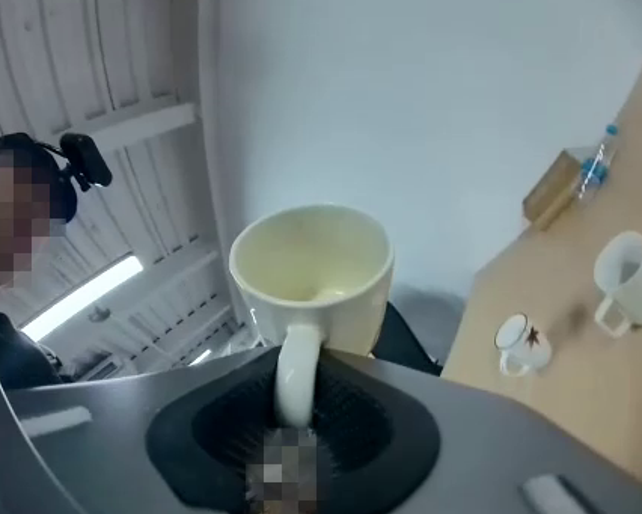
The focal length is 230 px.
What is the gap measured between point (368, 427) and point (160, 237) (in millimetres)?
2517

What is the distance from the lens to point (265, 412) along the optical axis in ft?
0.286

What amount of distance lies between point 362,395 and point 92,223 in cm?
224.6

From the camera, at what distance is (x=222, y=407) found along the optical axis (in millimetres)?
64

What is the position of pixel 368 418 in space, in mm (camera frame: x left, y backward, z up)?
(-16, -67, -53)

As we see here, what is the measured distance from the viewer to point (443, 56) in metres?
0.516

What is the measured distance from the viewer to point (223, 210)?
1866mm

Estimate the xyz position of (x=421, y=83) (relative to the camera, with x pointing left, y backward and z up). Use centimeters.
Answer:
(-34.7, -61.2, 57.0)

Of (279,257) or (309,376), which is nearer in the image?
(309,376)

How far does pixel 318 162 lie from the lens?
106.5cm

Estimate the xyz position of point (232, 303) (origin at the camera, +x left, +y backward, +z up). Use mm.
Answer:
(1402, -3474, -765)

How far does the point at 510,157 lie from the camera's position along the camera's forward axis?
0.589m

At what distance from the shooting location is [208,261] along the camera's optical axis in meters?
2.395

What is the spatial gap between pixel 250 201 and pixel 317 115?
86.5 cm

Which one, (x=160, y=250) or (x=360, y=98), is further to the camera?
(x=160, y=250)

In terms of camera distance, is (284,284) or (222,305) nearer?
(284,284)

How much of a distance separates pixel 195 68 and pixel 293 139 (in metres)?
0.843

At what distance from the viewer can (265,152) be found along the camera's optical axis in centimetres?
122.2

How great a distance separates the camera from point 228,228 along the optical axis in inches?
79.95

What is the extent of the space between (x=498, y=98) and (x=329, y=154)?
0.712 metres

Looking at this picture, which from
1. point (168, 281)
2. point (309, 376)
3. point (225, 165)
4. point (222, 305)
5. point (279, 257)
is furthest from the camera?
point (222, 305)

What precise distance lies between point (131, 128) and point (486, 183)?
1824mm

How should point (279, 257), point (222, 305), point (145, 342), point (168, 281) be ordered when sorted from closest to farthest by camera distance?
point (279, 257) < point (168, 281) < point (145, 342) < point (222, 305)
